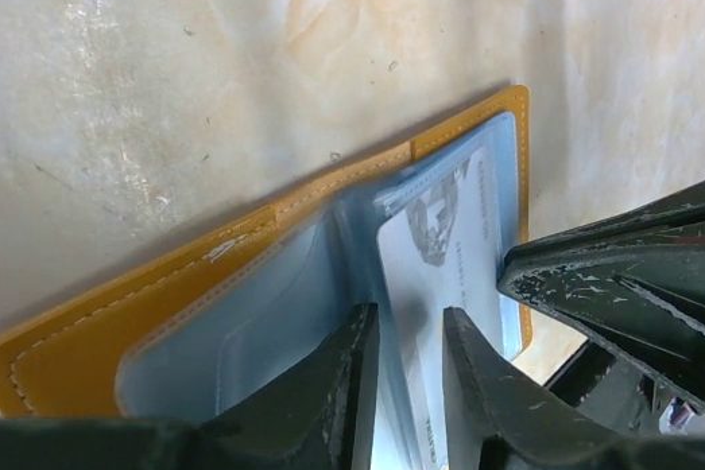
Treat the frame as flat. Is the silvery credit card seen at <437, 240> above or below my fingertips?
above
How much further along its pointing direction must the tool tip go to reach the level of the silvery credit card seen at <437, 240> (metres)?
about 0.022m
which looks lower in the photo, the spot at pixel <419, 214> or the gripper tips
the gripper tips
